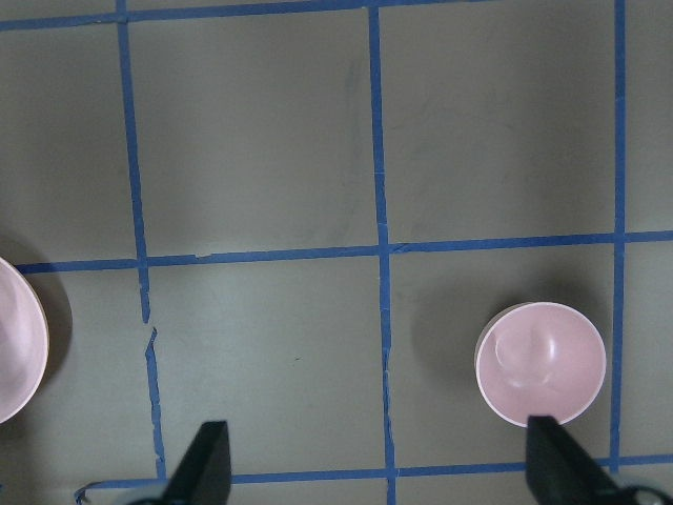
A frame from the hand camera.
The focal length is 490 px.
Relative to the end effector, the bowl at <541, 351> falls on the right.
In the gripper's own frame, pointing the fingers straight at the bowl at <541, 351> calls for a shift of 19.0 cm right and 7.6 cm down.
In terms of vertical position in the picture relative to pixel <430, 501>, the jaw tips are further up.
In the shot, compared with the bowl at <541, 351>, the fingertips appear lower.
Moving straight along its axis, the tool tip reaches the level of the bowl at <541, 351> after 32.9 cm.
